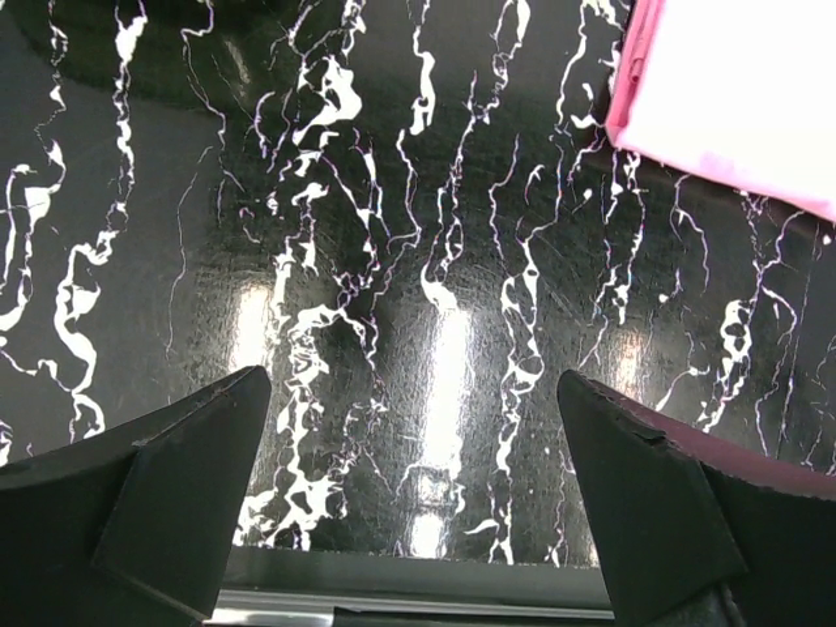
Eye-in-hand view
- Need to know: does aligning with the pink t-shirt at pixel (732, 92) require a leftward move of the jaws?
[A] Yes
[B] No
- B
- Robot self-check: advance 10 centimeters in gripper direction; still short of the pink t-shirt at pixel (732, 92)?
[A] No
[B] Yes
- B
